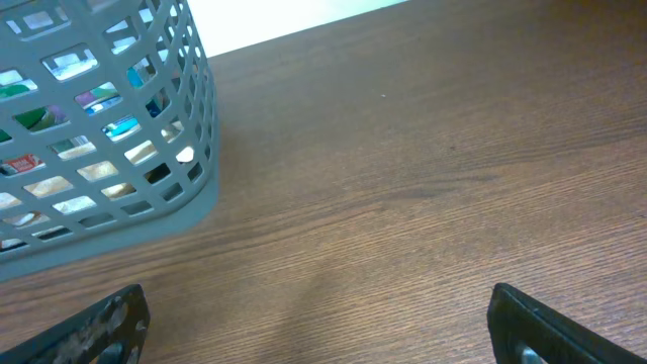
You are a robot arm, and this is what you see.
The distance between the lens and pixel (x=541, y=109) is 12.6 inches.
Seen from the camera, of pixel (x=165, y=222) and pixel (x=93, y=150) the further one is pixel (x=165, y=222).
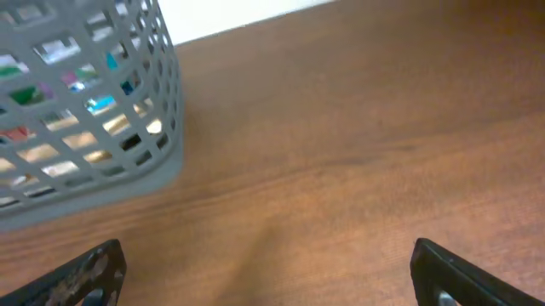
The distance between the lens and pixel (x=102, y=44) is 7.5 inches.
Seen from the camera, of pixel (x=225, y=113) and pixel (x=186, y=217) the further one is pixel (x=225, y=113).
